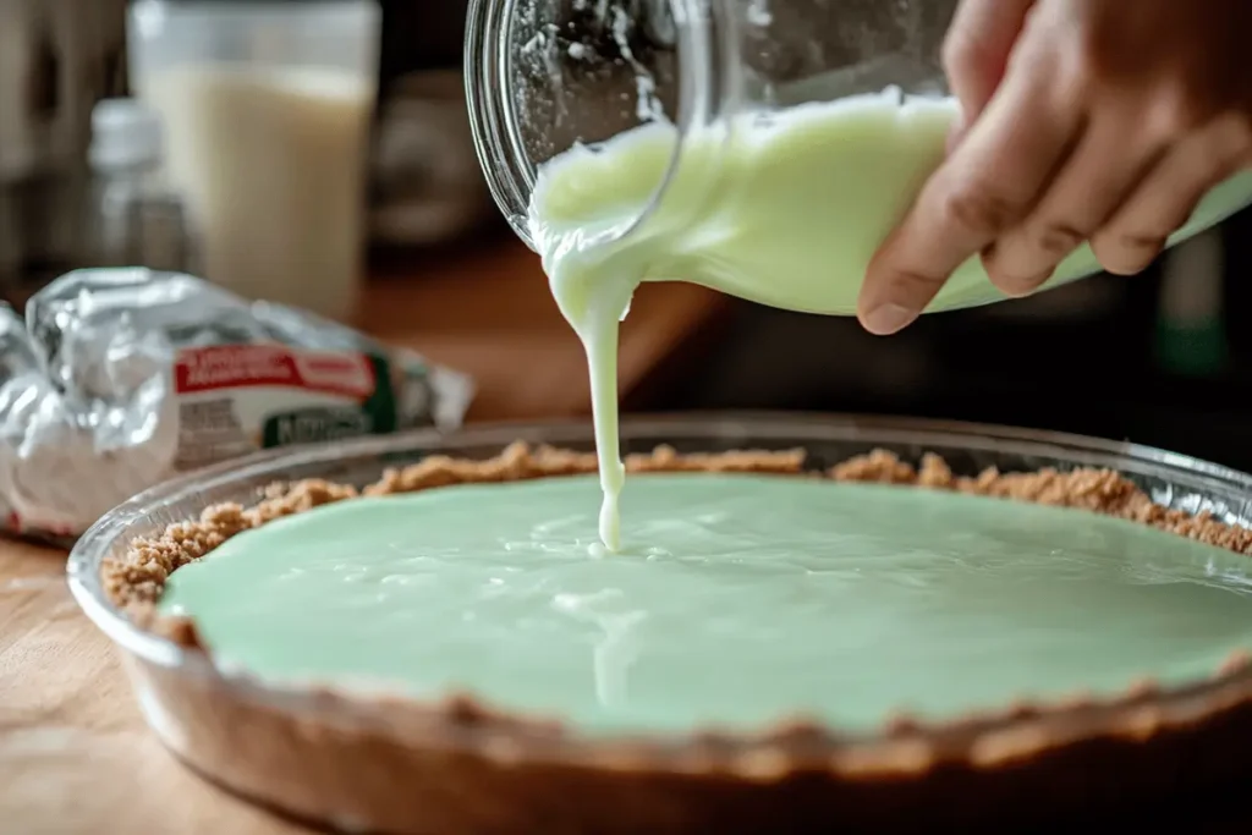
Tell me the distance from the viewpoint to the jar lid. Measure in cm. 122.5cm
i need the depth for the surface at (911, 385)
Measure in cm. 153.5cm
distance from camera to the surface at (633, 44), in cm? 80.8cm
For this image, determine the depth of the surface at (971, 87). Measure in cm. 76.2cm
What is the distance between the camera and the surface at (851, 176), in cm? 78.8cm
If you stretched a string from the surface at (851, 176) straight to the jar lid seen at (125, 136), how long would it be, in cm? 56.6cm
